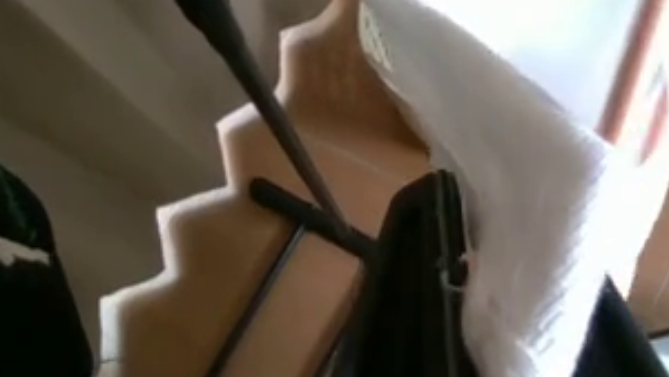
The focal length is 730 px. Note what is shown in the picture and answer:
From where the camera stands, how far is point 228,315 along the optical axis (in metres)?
1.273

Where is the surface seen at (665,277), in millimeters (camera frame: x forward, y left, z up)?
(1201, -578, -155)

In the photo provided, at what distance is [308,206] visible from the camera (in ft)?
4.247

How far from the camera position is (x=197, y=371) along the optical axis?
1252mm

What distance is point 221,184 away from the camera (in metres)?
1.350

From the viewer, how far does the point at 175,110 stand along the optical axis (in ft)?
3.669

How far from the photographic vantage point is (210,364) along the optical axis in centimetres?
125.1

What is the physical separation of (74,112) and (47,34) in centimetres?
13.2

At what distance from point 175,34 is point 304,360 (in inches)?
22.14

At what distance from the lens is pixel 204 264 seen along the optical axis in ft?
4.303

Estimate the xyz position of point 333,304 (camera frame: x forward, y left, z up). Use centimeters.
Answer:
(124.8, -0.1, -20.0)

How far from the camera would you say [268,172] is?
1.340m

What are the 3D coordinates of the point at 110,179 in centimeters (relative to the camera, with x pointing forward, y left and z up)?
(109.7, 32.0, 1.1)

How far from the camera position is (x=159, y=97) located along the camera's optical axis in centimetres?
106.7
